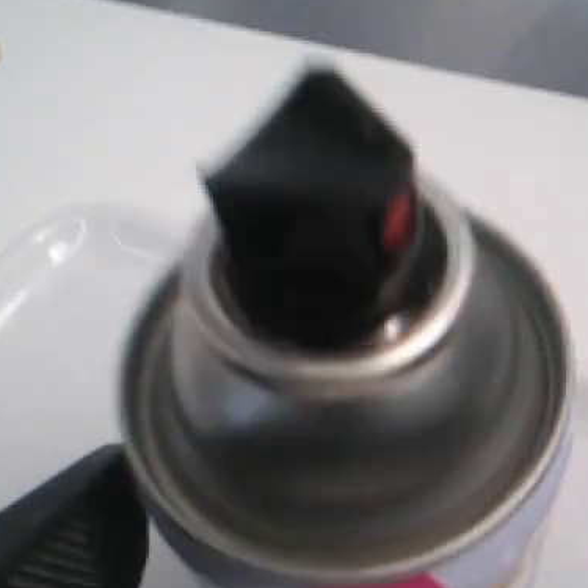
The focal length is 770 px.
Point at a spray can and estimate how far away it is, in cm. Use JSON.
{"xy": [347, 369], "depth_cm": 8.1}
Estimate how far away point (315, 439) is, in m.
0.083
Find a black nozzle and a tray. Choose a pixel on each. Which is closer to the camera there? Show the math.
Black nozzle: pixel (319, 262), depth ≈ 7.7 cm
Tray: pixel (2, 397), depth ≈ 25.1 cm
Compare the depths: 7.7 < 25.1
Answer: black nozzle
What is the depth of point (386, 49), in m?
0.491
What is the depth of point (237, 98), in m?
0.339
